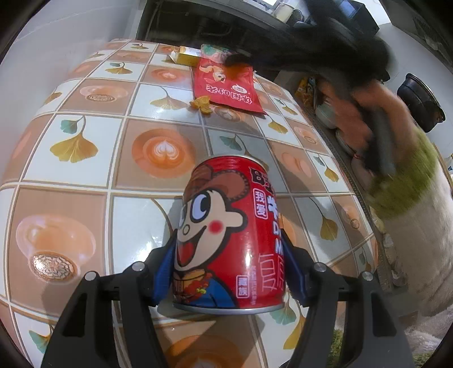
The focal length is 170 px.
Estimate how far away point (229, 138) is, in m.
0.212
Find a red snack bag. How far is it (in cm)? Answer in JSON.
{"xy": [236, 92], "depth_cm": 29.4}
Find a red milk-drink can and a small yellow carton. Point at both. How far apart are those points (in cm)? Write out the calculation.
Red milk-drink can: at (230, 265), depth: about 6.6 cm
Small yellow carton: at (189, 56), depth: about 28.5 cm
Gap in the image plane: about 32.8 cm
Depth gap = 28.5 - 6.6 = 21.9 cm
Total distance = sqrt(gap in the image plane^2 + depth gap^2) = sqrt(32.8^2 + 21.9^2) = 39.4 cm
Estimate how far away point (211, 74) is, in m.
0.284
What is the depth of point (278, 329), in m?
0.109
